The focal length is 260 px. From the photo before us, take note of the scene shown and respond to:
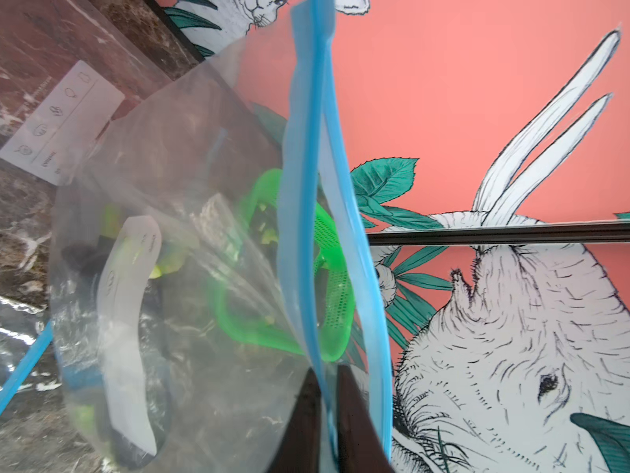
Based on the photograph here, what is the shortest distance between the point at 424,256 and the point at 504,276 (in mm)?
214

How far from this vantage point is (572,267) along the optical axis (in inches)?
23.37

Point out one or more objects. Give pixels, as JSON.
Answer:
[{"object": "hanging bag", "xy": [185, 246]}, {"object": "curved panel", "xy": [127, 306]}]

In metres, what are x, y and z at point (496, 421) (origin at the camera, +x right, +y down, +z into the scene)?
(0.386, 0.367, 0.553)

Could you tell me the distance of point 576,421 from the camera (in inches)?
19.28

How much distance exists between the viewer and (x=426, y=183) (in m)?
0.637

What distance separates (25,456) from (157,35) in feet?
1.668

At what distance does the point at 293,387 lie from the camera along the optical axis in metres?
0.211

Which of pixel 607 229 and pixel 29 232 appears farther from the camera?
pixel 607 229

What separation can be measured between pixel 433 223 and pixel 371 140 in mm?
349

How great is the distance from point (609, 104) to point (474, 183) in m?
0.243

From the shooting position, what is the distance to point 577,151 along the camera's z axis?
45.8 centimetres

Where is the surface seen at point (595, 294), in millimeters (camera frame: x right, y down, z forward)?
(612, 118, 552)

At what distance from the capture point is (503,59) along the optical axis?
37.1cm

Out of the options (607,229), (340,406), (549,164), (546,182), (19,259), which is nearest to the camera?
(340,406)

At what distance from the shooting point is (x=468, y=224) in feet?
2.396

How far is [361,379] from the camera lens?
80 millimetres

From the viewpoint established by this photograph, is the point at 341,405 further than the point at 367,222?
No
